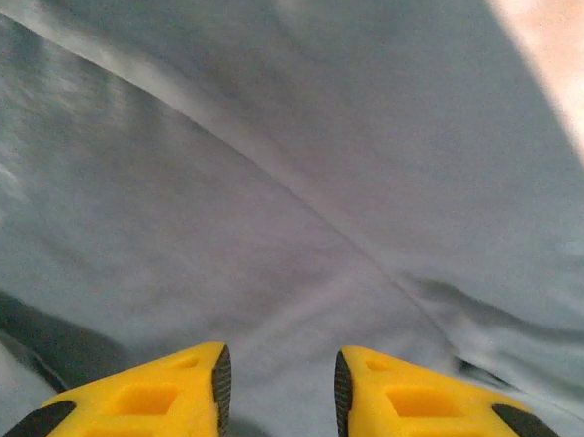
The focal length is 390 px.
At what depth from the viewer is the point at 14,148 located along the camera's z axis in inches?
4.39

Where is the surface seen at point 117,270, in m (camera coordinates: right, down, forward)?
(-0.062, 0.019, 0.136)

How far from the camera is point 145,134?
0.422 feet

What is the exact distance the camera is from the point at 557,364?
268 millimetres

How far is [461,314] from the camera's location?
7.67 inches

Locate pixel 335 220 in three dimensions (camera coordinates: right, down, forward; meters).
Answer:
(0.018, 0.001, 0.166)

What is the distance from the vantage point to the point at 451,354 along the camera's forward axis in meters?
0.198

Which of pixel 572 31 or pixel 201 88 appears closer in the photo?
pixel 201 88

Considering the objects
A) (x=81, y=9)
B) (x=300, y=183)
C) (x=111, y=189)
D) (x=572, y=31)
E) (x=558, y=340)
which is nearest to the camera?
(x=81, y=9)

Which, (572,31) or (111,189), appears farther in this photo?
(572,31)

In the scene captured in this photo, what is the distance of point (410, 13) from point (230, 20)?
0.244 feet

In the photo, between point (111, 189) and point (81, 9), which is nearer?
point (81, 9)

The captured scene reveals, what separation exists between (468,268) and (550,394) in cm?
14.8

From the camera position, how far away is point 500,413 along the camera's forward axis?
0.062 meters

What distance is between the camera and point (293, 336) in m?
0.176

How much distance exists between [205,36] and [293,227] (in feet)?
0.253

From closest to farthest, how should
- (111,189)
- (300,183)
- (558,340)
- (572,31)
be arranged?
(111,189) < (300,183) < (572,31) < (558,340)

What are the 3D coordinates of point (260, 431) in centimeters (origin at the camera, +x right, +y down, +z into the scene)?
(-1.5, 10.0, 18.0)

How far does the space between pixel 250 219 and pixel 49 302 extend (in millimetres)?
75

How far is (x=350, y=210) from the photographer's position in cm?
16.8

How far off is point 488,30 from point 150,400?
18.8 cm

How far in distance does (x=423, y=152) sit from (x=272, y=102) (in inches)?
2.95

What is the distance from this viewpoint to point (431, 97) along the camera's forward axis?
0.551 feet
